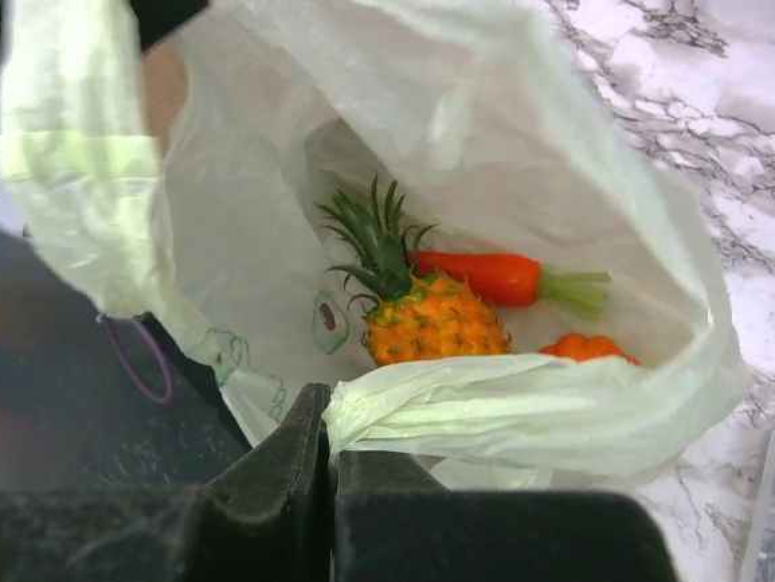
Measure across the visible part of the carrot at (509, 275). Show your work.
Physical size ≈ 4.0 cm
Opposite edges: (506, 305), (512, 254)
Size in the image = √((512 - 506)² + (305 - 254)²) = 51 px
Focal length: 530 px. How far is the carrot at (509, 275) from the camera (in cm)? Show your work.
Distance from the camera = focal length × physical size / size in the image = 530 × 4.0 / 51 = 41.6 cm
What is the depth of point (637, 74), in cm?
42.4
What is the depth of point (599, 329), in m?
0.412
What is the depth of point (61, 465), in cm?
63.2
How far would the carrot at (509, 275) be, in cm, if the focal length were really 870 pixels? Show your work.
Distance from the camera = focal length × physical size / size in the image = 870 × 4.0 / 51 = 68.2 cm
